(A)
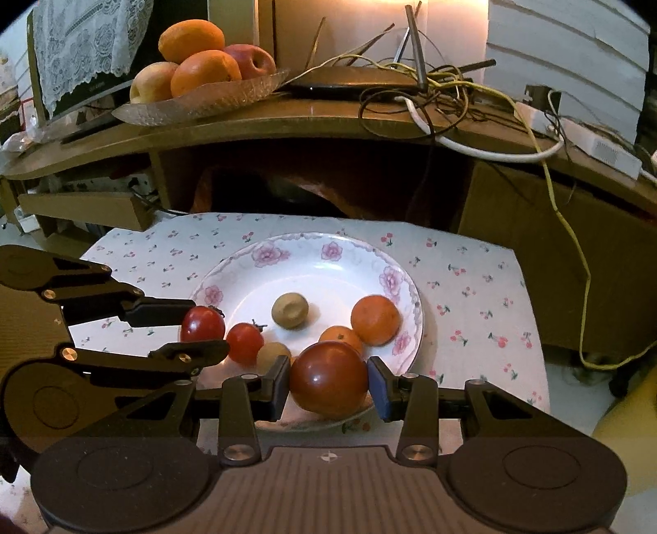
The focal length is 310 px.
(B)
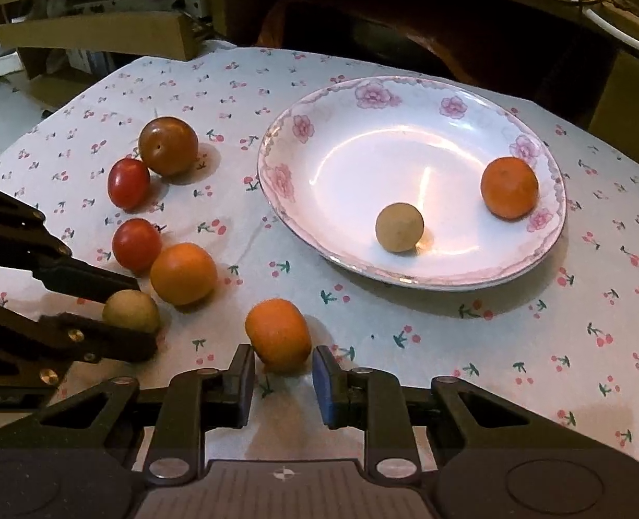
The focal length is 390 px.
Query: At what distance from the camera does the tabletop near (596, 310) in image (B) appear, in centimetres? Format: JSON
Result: {"estimate_cm": 18.0}
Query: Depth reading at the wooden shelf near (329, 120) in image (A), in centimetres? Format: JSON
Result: {"estimate_cm": 26.4}
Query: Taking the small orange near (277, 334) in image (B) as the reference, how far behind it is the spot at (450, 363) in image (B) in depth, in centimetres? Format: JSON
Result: {"estimate_cm": 2.6}
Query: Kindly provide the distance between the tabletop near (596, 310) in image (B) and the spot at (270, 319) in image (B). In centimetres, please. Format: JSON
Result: {"estimate_cm": 18.3}
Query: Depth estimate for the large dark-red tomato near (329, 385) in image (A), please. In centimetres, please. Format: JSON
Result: {"estimate_cm": 12.4}
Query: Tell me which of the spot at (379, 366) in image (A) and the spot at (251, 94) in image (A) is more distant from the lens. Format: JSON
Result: {"estimate": "spot at (251, 94) in image (A)"}
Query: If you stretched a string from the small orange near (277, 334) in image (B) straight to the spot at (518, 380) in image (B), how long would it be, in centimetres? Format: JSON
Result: {"estimate_cm": 11.7}
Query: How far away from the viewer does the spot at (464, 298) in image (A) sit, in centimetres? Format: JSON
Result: {"estimate_cm": 25.7}
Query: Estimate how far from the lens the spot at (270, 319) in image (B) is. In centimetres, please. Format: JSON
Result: {"estimate_cm": 14.6}
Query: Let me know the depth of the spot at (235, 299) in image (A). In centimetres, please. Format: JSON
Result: {"estimate_cm": 25.5}
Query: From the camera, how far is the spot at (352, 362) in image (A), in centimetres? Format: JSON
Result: {"estimate_cm": 13.1}
